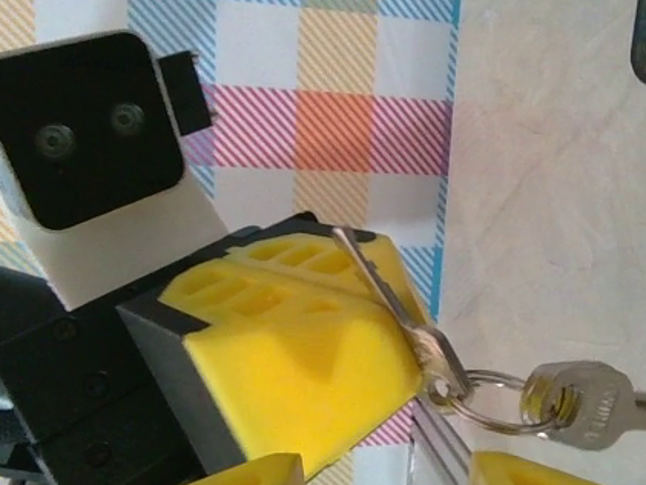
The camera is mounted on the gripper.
What distance is point (298, 129) from the camera at? Answer: 68.3cm
What is the distance between the camera and point (309, 56)? Answer: 67.2cm
How far away does point (459, 186) sit from the point where this was shot? Answer: 61.6cm
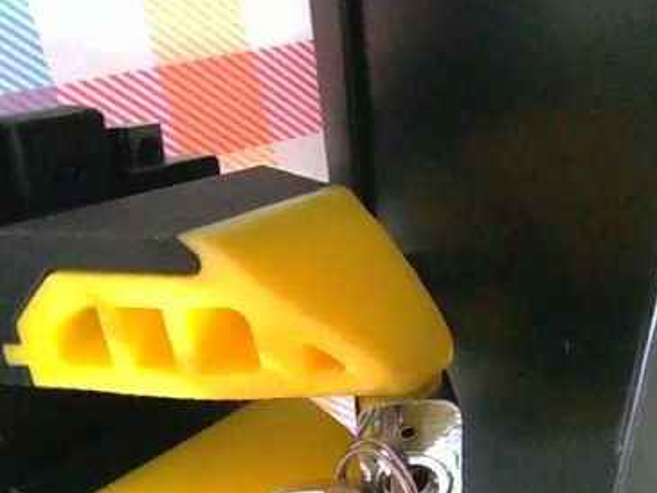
What distance is point (110, 135) from the camera at? Answer: 15.4cm
What is the distance between the camera and point (72, 285)? Answer: 10.8cm
How far away does point (189, 416) sit from the point where this was shot? Answer: 15.3cm
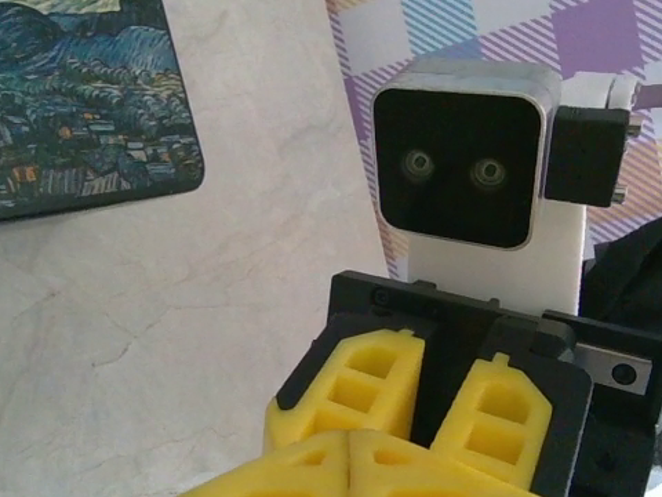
What distance is point (297, 145) from the camera at? Answer: 54.2cm
What is the distance between the camera and point (619, 115)? Answer: 12.2cm
How far away does point (457, 338) sit from the point where this was shot? Answer: 14.8cm
